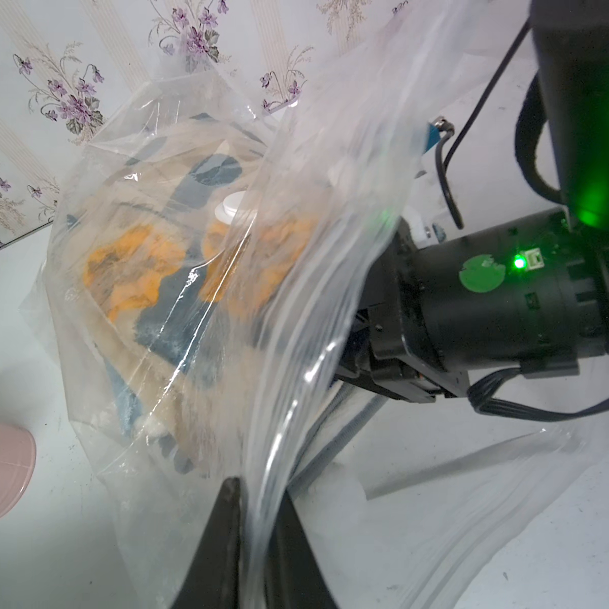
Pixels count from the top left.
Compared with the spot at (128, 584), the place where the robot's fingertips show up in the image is higher.
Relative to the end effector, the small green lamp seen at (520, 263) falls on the right.
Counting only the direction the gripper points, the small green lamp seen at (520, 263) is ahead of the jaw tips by 5.8 cm.
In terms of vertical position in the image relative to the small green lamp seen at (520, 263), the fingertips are further down.
